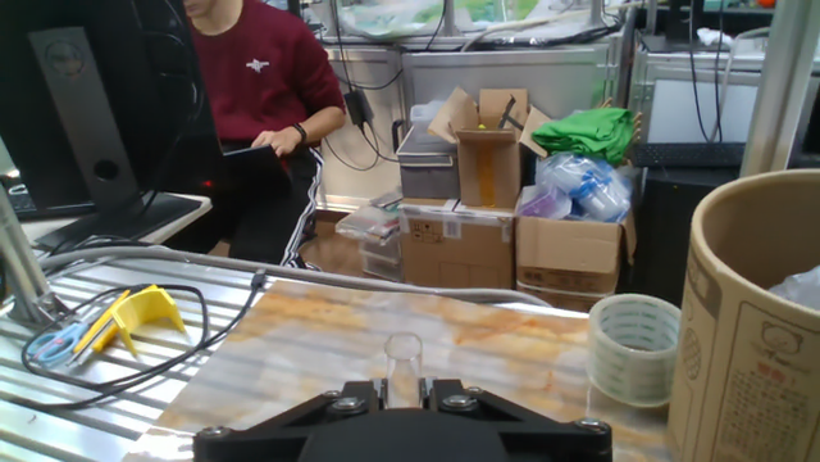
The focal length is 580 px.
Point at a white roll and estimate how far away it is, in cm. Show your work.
Location: (633, 320)
Opposite edges: (626, 402), (637, 295)
Apparent size = √((637 − 626)² + (402 − 295)²) = 108 px
True size ≈ 10.8 cm
Distance = focal length × true size ÷ apparent size = 580 × 10.8 ÷ 108 = 58.0 cm
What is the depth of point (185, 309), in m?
0.74
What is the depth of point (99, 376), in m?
0.64
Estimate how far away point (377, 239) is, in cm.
210.0
